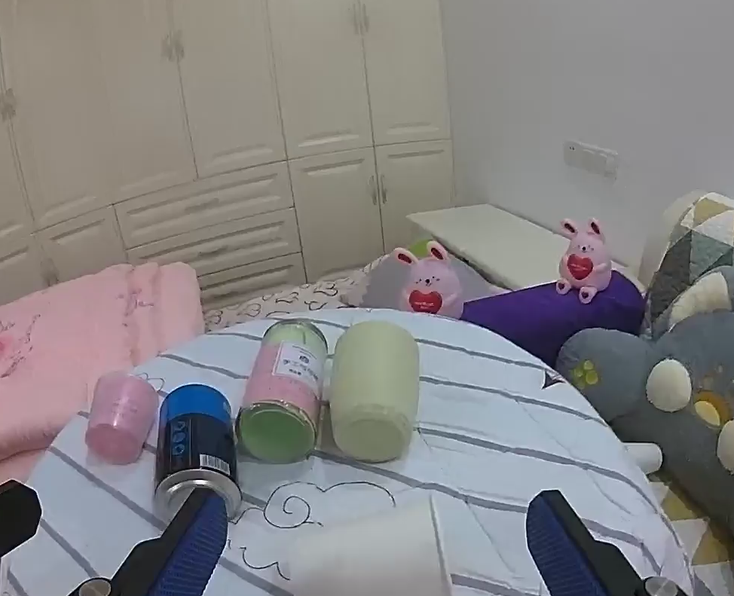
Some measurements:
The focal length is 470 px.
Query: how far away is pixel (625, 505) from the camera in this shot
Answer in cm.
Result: 27.6cm
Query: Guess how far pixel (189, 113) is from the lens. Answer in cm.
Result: 176.1cm
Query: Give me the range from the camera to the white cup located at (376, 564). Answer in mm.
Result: 209mm
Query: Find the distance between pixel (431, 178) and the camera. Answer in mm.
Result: 2207mm
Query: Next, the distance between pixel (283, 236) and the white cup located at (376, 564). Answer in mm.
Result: 1971mm
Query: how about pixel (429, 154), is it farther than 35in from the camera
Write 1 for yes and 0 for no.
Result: 1
